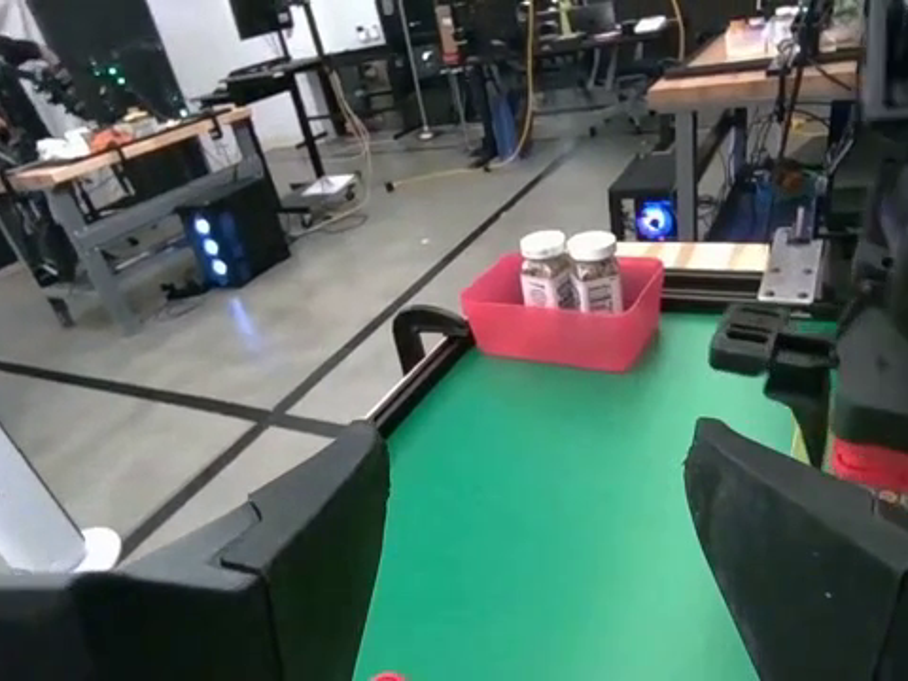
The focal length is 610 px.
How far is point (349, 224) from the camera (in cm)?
432.9
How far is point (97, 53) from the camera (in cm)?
330.7
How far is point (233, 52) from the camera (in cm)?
461.6
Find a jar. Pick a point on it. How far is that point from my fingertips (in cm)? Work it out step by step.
Where the fingertips would meet: pixel (535, 453), depth ≈ 11.0 cm
Jar: pixel (606, 273), depth ≈ 63.8 cm
Forward = object depth - fingertip depth = 63.8 - 11.0 = 52.8 cm
Right of the fingertips ≈ 12.3 cm
Down from the fingertips ≈ -9.5 cm
Straight-line distance = sqrt(forward^2 + right^2 + down^2) = sqrt(52.8^2 + 12.3^2 + (-9.5)^2) = 55.0 cm
